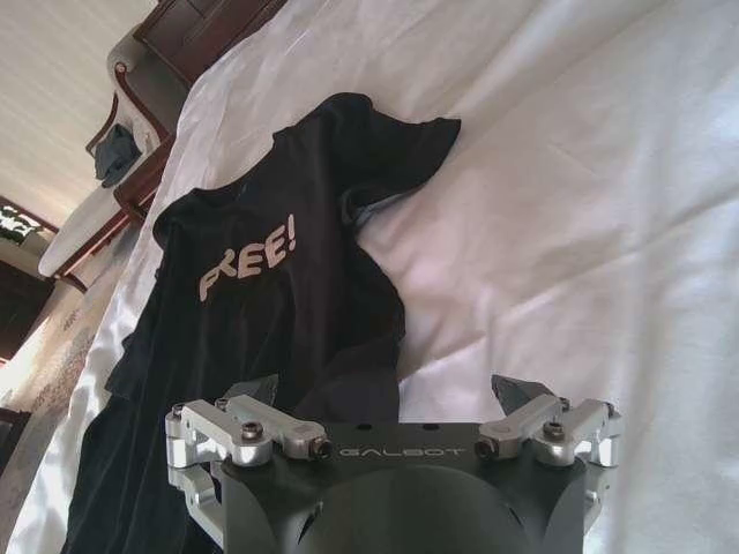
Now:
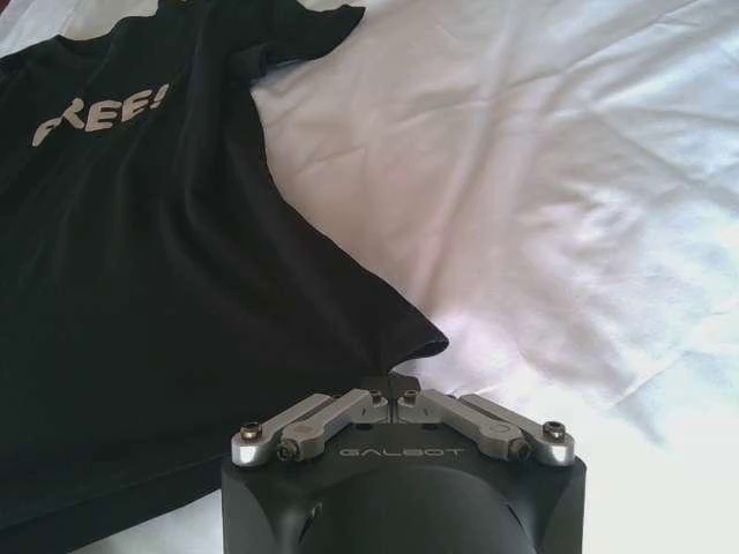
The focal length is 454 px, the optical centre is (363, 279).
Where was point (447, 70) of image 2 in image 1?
[573, 211]
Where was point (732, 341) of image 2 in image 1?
out of view
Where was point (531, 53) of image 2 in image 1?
[692, 169]
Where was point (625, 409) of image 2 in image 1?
out of view
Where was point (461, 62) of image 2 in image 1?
[590, 197]
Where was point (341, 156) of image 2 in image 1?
[459, 351]
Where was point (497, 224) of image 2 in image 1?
[692, 483]
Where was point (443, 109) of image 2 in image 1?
[578, 274]
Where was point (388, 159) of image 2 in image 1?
[517, 359]
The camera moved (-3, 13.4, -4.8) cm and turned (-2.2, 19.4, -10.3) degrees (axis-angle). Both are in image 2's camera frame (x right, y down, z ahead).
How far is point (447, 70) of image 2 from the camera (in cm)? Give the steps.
Same point in image 1: (573, 211)
Lens distortion: small
With the camera's turn undone = (573, 211) rotated by (2.2, -19.4, 10.3) degrees = (417, 222)
Shift in y = 222 - 70 = 152 px
Pixels from centre = 222 - 279 = -57 px
Depth = (focal length * move down - pixels from centre * move ahead) / shift = (454 * 13.4 - (-57) * (-4.8)) / 152 = (6083.6 - 273.6) / 152 = 5810 / 152 = 38.2 cm
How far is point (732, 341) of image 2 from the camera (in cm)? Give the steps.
Same point in image 1: out of view, so can't triangulate
Estimated depth ≈ 21.6 cm
